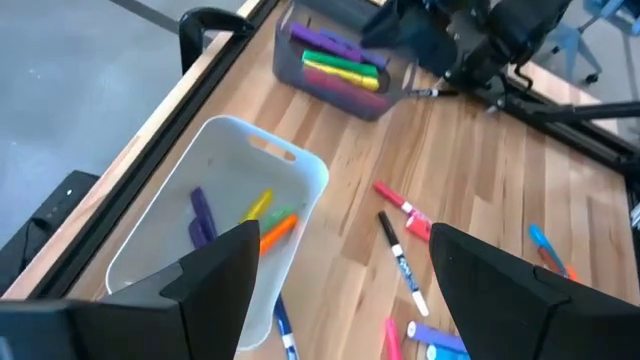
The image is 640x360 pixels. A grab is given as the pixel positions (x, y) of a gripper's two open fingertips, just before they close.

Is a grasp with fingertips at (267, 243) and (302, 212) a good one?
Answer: No

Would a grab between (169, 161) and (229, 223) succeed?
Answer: Yes

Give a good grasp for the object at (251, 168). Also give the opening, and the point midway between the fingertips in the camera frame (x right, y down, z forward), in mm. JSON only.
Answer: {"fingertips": [[188, 138], [227, 202]], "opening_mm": 81, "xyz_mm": [-118, -13, 332]}

